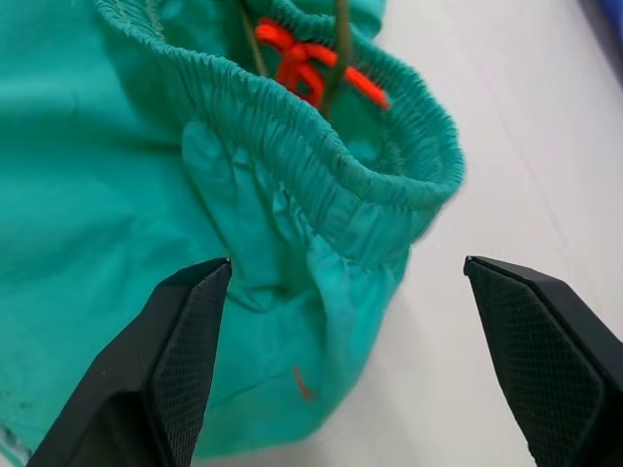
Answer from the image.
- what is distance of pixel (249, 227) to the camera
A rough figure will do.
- 0.14 metres
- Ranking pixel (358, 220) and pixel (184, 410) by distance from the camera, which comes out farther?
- Pixel (358, 220)
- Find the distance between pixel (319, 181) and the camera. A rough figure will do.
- 0.11 metres
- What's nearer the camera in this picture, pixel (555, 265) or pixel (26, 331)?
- Pixel (26, 331)
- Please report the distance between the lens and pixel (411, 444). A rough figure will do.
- 0.17 metres
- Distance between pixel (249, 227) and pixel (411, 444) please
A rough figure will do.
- 0.12 metres
